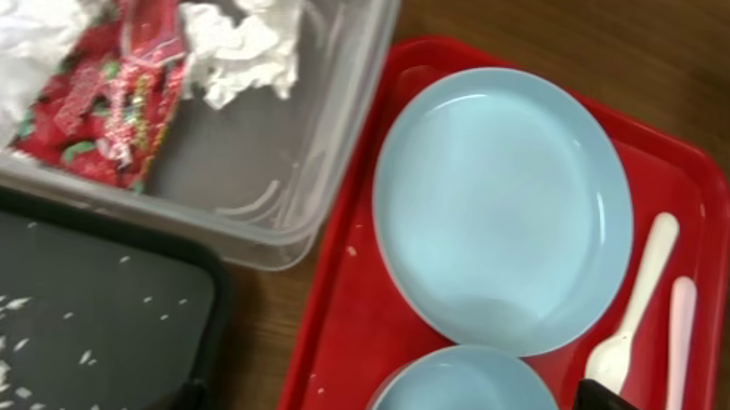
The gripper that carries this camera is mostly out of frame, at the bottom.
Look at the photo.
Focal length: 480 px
> fingertips to the white spoon at x=608, y=364, forward component along the gripper's axis only? [millimetres] Reply in plain English.
180 millimeters forward.
> If you want to line up with the light blue plate at x=503, y=209, is it a left or a right move? Reply in plain English.
It's right for the light blue plate at x=503, y=209.
> Do we move right or left to line up with the white spoon at x=608, y=364? Reply in plain English.
Going by the photo, right.
> Would a 100 millimeters advance of the TCP along its approach vector fall short of the light blue plate at x=503, y=209? (Y/N)
Y.
